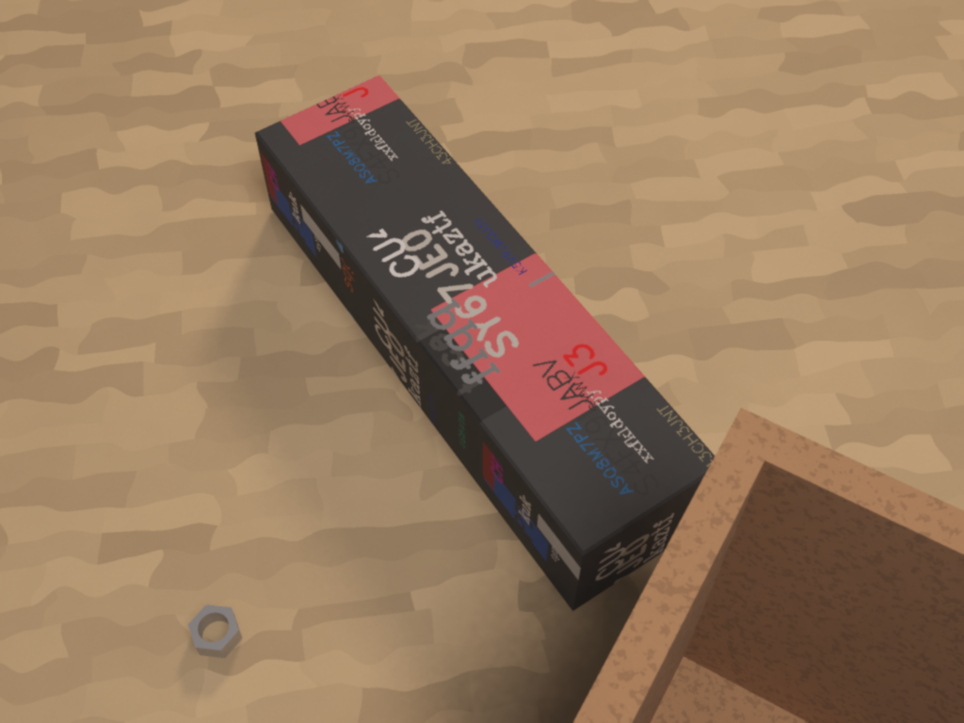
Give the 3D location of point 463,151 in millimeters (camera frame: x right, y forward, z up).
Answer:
(-7, 454, 79)

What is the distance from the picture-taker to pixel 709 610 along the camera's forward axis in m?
0.313

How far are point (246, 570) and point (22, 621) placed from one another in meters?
0.066

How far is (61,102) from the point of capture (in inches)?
18.39

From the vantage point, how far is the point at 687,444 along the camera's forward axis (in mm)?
339

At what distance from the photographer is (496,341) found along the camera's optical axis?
0.358 meters

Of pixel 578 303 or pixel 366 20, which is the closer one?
pixel 578 303

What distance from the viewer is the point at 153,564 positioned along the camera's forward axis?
36.3 centimetres

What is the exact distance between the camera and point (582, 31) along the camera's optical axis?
489mm

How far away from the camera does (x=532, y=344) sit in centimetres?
35.7

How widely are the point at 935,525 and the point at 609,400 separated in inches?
4.80

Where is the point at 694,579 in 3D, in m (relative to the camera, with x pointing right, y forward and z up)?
(0.041, 0.233, -0.042)

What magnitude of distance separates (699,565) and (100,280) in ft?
0.867

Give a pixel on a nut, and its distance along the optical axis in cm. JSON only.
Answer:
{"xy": [208, 618], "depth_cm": 35.0}

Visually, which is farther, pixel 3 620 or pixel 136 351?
pixel 136 351

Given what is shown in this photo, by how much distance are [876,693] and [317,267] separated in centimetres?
22.6

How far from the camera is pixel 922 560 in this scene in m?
0.245
